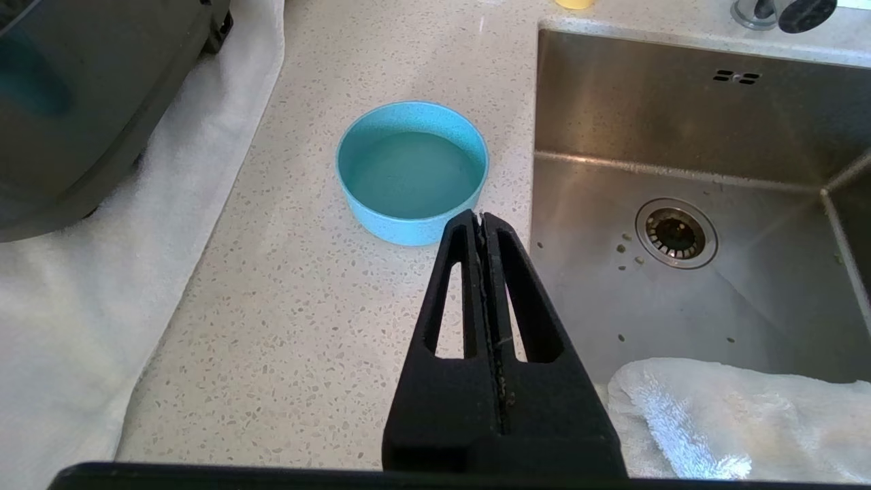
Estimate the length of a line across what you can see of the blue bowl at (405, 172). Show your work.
Physical size: about 11.9 cm
Edge pixels: (358, 220), (462, 115)
Size in pixels = sqrt((462 - 358)^2 + (220 - 115)^2) = 148 px
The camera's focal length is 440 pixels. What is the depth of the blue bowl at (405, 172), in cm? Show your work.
Depth = focal length * physical size / size in pixels = 440 * 11.9 / 148 = 35.4 cm
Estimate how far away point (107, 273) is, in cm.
32.4
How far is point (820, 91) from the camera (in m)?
0.48
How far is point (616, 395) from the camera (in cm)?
27.2
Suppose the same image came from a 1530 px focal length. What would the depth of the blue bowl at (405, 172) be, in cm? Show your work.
Depth = focal length * physical size / size in pixels = 1530 * 11.9 / 148 = 123.0 cm
